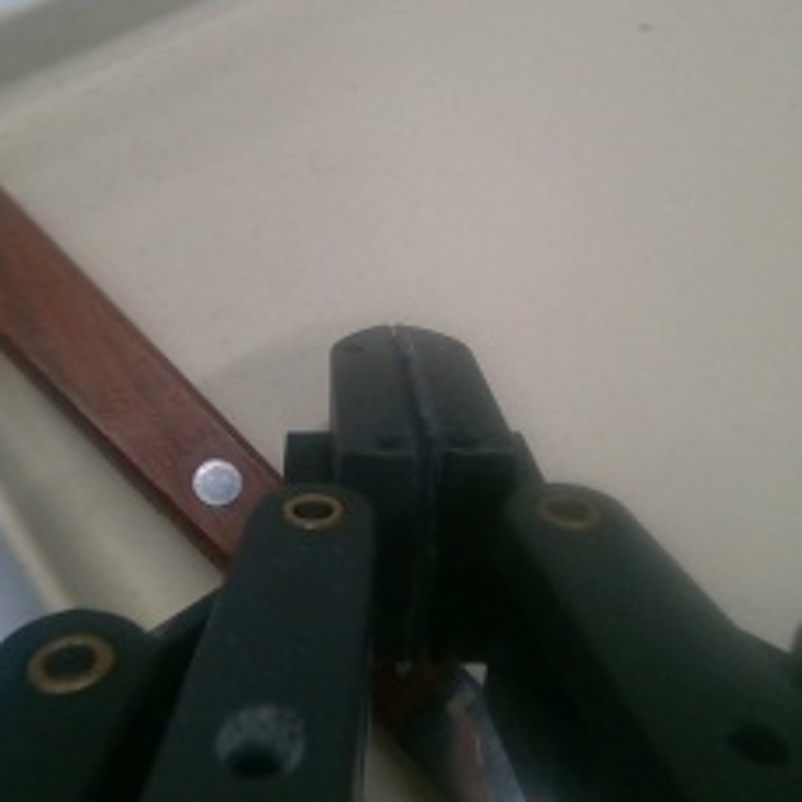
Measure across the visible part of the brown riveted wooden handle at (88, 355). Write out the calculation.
Real size ~ 1.4 cm
Edges: (50, 393), (126, 320)
Apparent size = sqrt((126 - 50)**2 + (393 - 320)**2) = 105 px
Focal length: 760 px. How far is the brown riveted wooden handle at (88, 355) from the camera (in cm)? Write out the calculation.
Distance from the camera = focal length * real size / apparent size = 760 * 1.4 / 105 = 10.1 cm
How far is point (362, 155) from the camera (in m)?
0.13
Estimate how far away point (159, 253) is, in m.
0.12
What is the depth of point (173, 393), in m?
0.10
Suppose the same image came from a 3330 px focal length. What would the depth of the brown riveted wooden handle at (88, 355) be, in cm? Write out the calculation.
Distance from the camera = focal length * real size / apparent size = 3330 * 1.4 / 105 = 44.4 cm
